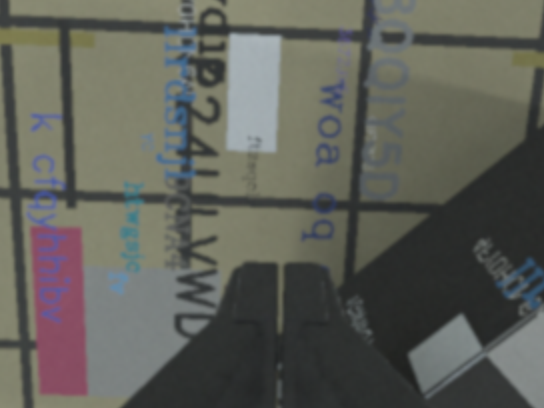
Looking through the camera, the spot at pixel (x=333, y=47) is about 18 cm away.
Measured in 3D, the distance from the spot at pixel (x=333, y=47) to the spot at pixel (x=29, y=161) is 10 cm.
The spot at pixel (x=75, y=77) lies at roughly 18 cm from the camera.
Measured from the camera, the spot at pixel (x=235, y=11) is 18 cm away.
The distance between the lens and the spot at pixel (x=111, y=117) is 19 cm.
